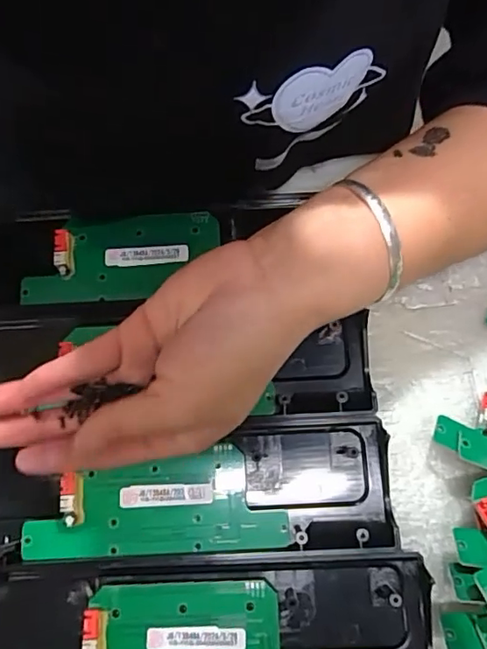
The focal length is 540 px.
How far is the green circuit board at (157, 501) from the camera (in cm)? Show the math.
Opposite edges: (21, 528), (289, 514)
True size ≈ 14.2 cm
Size in pixels = √((289 − 21)² + (528 − 514)²) = 268 px
Depth = focal length × true size ÷ size in pixels = 540 × 14.2 ÷ 268 = 28.6 cm
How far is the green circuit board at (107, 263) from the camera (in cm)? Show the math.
Opposite edges: (20, 302), (218, 222)
True size ≈ 12.6 cm
Size in pixels = √((218 − 20)² + (302 − 222)²) = 214 px
Depth = focal length × true size ÷ size in pixels = 540 × 12.6 ÷ 214 = 31.8 cm
